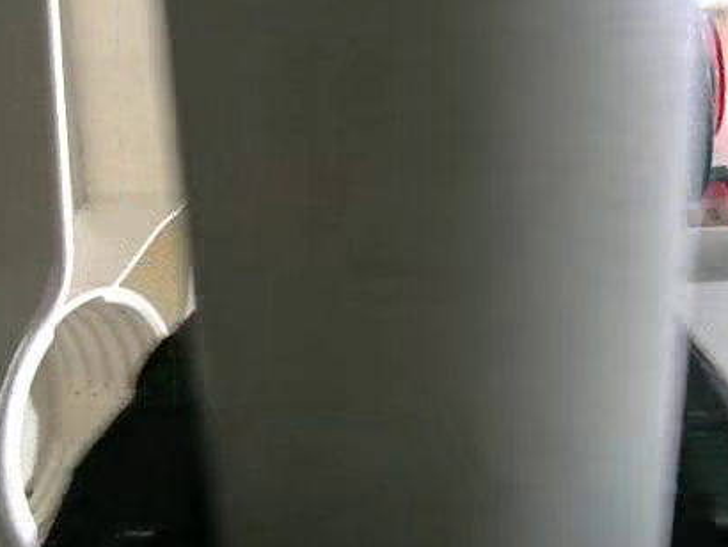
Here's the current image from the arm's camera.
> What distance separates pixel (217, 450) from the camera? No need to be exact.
6 cm.
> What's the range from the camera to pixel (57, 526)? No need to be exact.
6 cm.
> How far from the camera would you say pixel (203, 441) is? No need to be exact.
6 cm.
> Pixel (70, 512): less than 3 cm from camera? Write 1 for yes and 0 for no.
0
